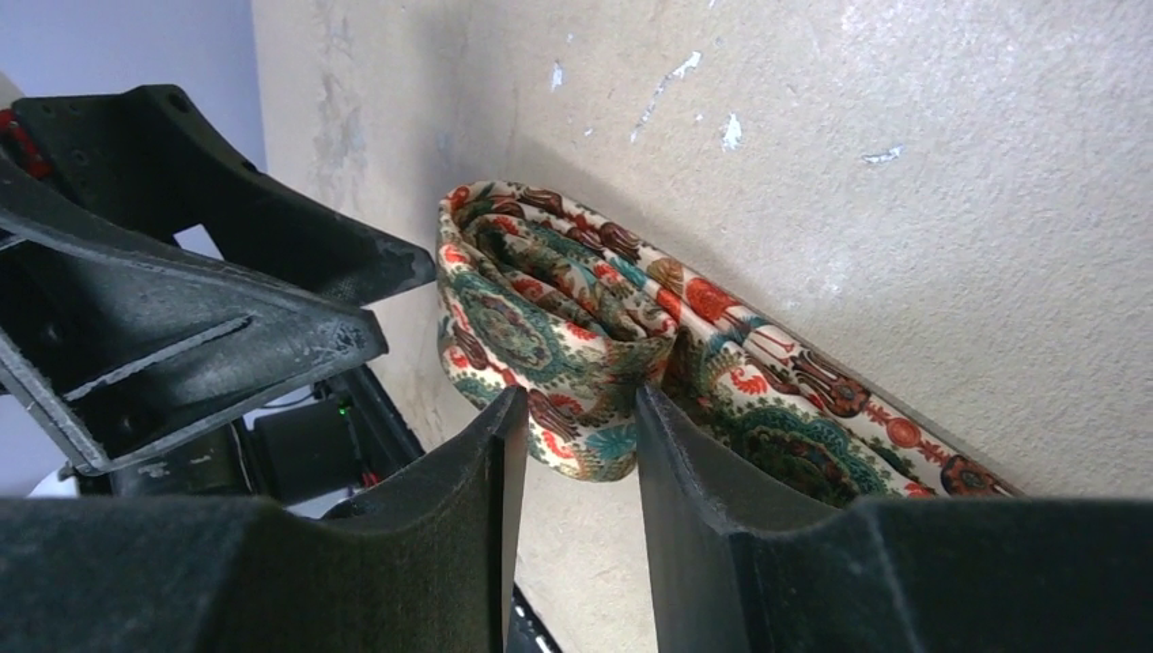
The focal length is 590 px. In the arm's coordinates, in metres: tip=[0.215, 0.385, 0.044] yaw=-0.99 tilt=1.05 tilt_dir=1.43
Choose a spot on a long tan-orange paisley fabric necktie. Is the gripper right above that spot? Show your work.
Long tan-orange paisley fabric necktie: pixel (544, 313)
Where the gripper would land: (581, 396)
Error right in the image ≈ -0.008 m
Error up in the image ≈ 0.021 m
Image right, in the arm's axes = (cos(yaw), sin(yaw)) = (cos(-0.99), sin(-0.99)) = (0.549, -0.836)
Image up, in the arm's axes = (-sin(yaw), cos(yaw)) = (0.836, 0.549)
Move = error right × image right + error up × image up = -0.008 × (0.549, -0.836) + 0.021 × (0.836, 0.549) = (0.013, 0.018) m
Goal = tip + move = (0.215, 0.385) + (0.013, 0.018) = (0.228, 0.403) m
Length of the move = √(0.013² + 0.018²) = 0.022 m
Lined up (within 0.02 m)? 0.022 ≥ 0.02, so no
